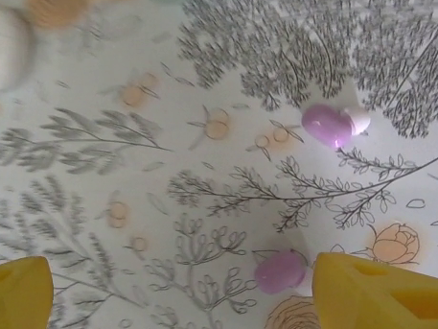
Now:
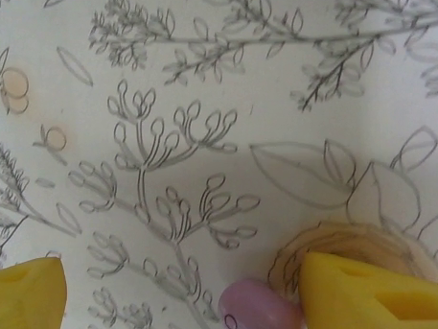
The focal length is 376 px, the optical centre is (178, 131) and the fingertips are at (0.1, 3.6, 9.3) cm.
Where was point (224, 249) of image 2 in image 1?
[238, 314]
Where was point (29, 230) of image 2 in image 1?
[111, 304]
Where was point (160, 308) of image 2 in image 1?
out of view
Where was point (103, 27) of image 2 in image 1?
[175, 184]
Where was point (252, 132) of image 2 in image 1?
[253, 244]
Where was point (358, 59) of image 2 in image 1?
[304, 209]
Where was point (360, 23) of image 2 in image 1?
[304, 192]
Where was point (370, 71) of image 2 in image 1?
[310, 215]
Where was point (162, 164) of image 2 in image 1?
[203, 261]
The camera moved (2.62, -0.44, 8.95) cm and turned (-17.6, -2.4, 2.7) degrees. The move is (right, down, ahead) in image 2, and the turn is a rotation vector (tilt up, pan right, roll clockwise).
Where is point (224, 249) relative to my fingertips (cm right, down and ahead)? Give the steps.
Same point in image 1: (238, 314)
Lens distortion: small
Without the rotation = (238, 314) rotated by (17.6, 2.4, -2.7) degrees = (253, 184)
Parallax in y = 184 - 249 = -65 px
Pixels from centre = 184 - 131 = 53 px
Depth = (focal length * move down - pixels from centre * move ahead) / parallax = (376 * (-0.44) - 53 * 8.95) / (-65) = (-165.44 - 474.35) / (-65) = -639.79 / (-65) = 9.8 cm
Right of the camera = (x - centre x) * depth / focal length = (224 - 178) * 9.8 / 376 = 1.2 cm
Down from the camera = (y - centre y) * depth / focal length = (249 - 131) * 9.8 / 376 = 3.1 cm
From the fingertips = (right, down, depth) - fingertips = (1.2, 3.1, 9.8) - (0.1, 3.6, 9.3) = (1.1, -0.5, 0.5) cm
Between the fingers? maybe
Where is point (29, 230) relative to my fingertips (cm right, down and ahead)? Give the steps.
Same point in image 1: (111, 304)
Lens distortion: small
Without the rotation = (111, 304) rotated by (17.6, 2.4, -2.7) degrees = (137, 180)
Parallax in x = 137 - 29 = 108 px
Pixels from centre = 137 - 178 = -41 px
Depth = (focal length * move right - pixels from centre * move ahead) / parallax = (376 * 2.62 - (-41) * 8.95) / 108 = (985.12 - (-366.95)) / 108 = 1352.07 / 108 = 12.5 cm
Right of the camera = (x - centre x) * depth / focal length = (29 - 178) * 12.5 / 376 = -5.0 cm
Down from the camera = (y - centre y) * depth / focal length = (230 - 131) * 12.5 / 376 = 3.3 cm
From the fingertips = (right, down, depth) - fingertips = (-5.0, 3.3, 12.5) - (0.1, 3.6, 9.3) = (-5.1, -0.3, 3.2) cm
Between the fingers? no
